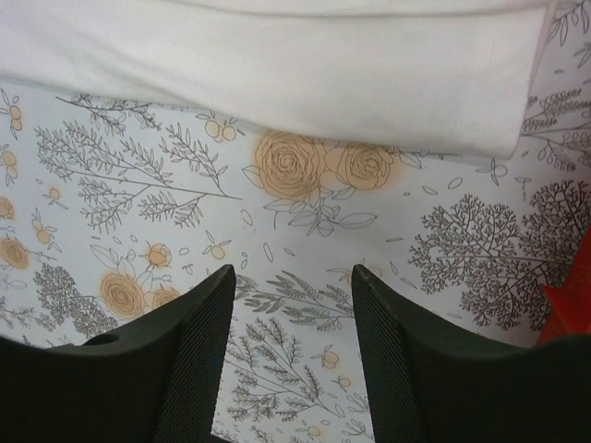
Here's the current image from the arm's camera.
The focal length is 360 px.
<question>What forward distance along the tool axis separates the fingertips from the cloth near (401,74), in centimeters? Round it. Leave out the unit.</question>
<answer>7</answer>
<question>Checking alignment with the cloth near (401,74): does the arm go left or right?</question>
<answer>right</answer>
